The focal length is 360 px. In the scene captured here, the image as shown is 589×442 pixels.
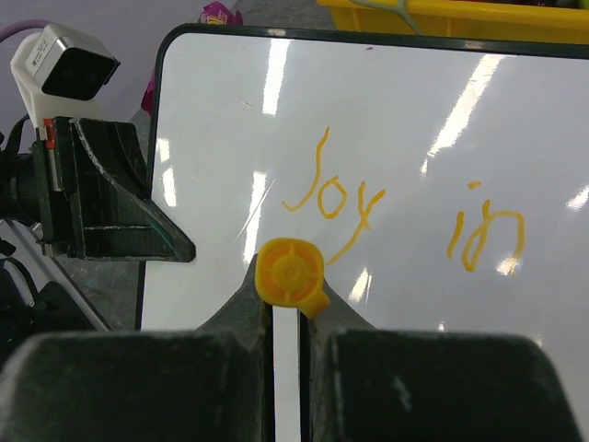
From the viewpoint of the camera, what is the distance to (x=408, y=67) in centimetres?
18.1

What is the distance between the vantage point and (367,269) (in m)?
0.204

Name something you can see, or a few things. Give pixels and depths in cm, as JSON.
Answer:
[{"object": "whiteboard", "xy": [414, 120], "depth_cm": 18.4}]

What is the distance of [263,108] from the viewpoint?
216mm

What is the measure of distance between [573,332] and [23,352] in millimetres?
210

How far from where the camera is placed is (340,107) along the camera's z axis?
0.198m

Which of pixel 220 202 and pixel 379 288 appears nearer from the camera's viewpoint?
pixel 379 288

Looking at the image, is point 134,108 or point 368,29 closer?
point 368,29

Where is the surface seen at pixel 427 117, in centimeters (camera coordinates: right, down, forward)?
(6.8, -5.3, 18.1)

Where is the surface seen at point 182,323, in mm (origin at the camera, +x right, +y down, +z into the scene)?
(-81, 75, 265)

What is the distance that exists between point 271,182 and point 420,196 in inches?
3.43

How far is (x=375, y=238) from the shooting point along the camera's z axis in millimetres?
200

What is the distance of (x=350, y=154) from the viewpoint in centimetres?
19.9

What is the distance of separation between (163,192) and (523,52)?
224mm

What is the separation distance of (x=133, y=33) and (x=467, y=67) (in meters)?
0.628

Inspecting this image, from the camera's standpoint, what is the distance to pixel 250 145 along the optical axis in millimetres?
223

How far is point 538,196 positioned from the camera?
0.545ft

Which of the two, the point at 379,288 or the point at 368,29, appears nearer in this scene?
the point at 379,288
